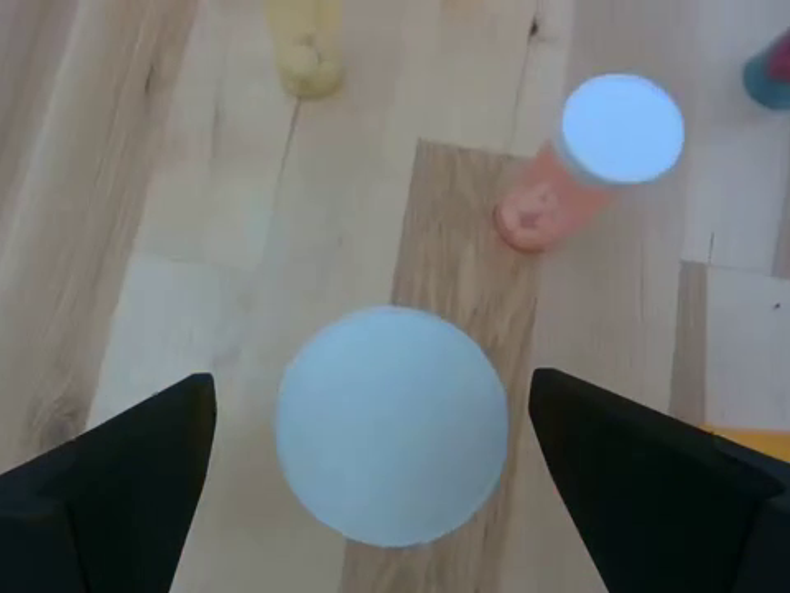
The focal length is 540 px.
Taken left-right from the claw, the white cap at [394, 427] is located 0.4 centimetres right.
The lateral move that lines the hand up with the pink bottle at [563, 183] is 4.8 centimetres right.
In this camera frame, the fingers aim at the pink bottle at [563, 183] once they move up.
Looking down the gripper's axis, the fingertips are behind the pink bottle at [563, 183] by 3.3 centimetres.
